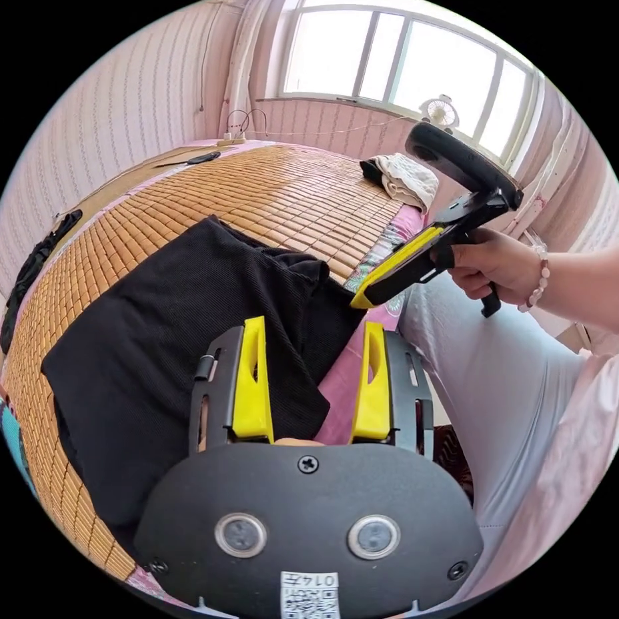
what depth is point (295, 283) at approximately 7.8 in
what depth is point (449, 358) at approximately 7.7 in
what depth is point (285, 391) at approximately 6.1 in
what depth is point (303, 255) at approximately 9.1 in
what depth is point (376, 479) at approximately 1.5 in
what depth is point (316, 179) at approximately 19.3 in
